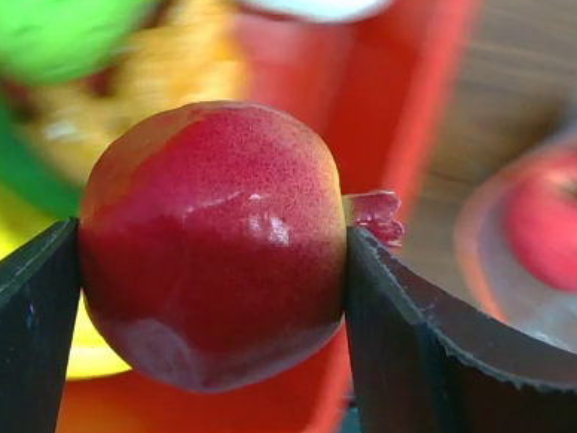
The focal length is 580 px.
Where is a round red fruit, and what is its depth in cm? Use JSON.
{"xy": [213, 246], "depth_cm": 11.3}
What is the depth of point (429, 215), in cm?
39.2
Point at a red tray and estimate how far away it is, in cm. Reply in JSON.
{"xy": [414, 45], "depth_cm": 28.1}
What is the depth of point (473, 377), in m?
0.06
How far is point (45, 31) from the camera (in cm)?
18.2
